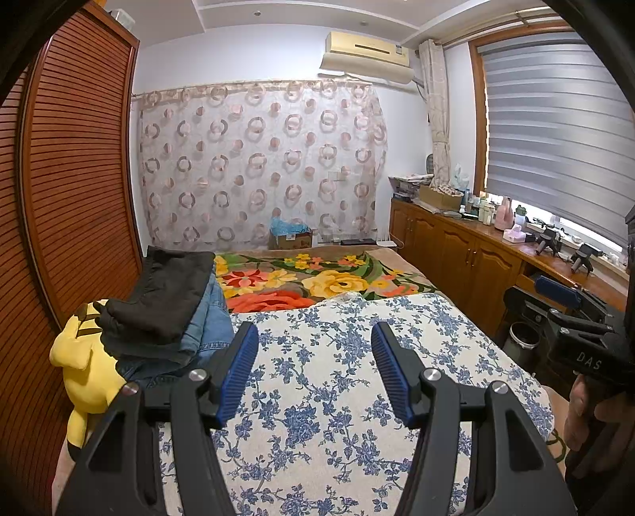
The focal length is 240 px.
<question>How far do you reckon pixel x=390, y=323 is from pixel x=294, y=178 in feet? A rough figure will do.</question>
<answer>6 feet</answer>
<question>For this image, determine the depth of pixel x=330, y=72. I need it in feet. A rough figure will do.</question>
<answer>6 feet</answer>
<question>depth from camera for pixel x=141, y=257
I need it in feet. A rough figure will do.</question>
<answer>4 feet</answer>
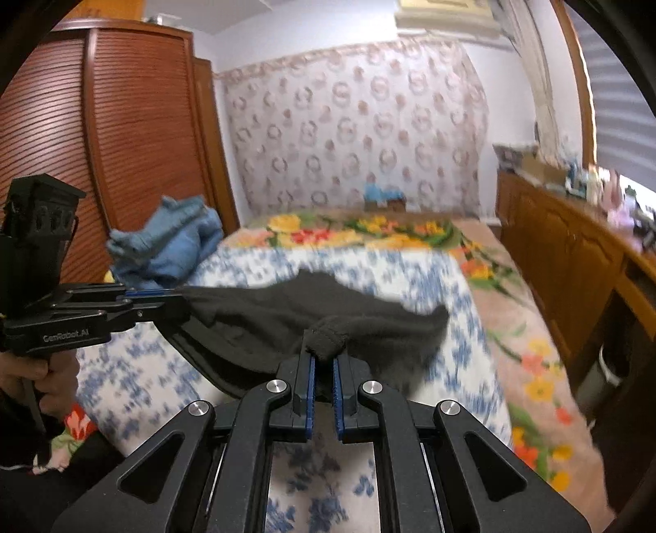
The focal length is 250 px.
<question>How far do you reckon pixel x=413, y=282 is from pixel x=353, y=178 in feet? A rough figure will do.</question>
<answer>6 feet</answer>
<question>For this image, determine the depth of pixel x=319, y=82. I need it in feet. A rough figure will do.</question>
<answer>6 feet</answer>
<question>depth from camera for pixel x=353, y=178
I need it in feet. A rough figure will do.</question>
<answer>7 feet</answer>
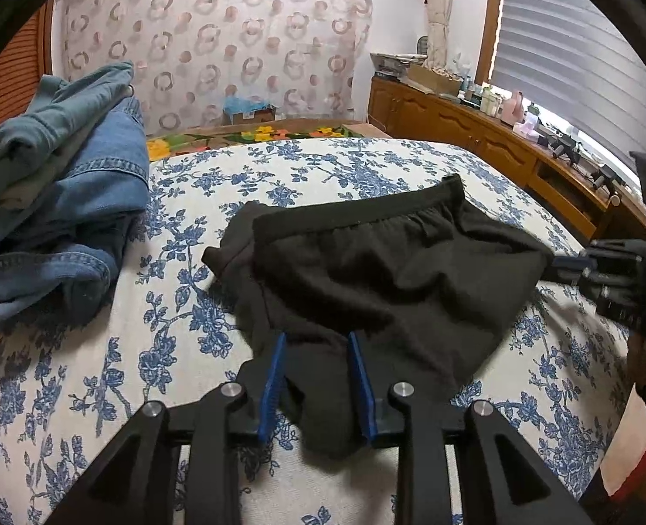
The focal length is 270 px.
<question>How far do you reckon pixel x=183, y=125 is from pixel x=431, y=288 in feet? A rough figure will do.</question>
<answer>7 feet</answer>
<question>depth from camera for pixel x=383, y=48
I need it in feet. A rough figure will do.</question>
<answer>5 feet</answer>
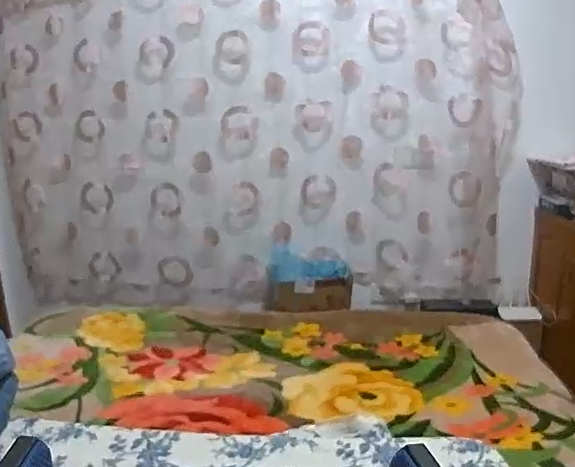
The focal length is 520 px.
<question>How far do you reckon pixel x=235, y=82 is from pixel x=86, y=396 in feet? A rough figure will do.</question>
<answer>5 feet</answer>
<question>depth from camera for pixel x=235, y=82
I need it in feet. A rough figure will do.</question>
<answer>7 feet</answer>
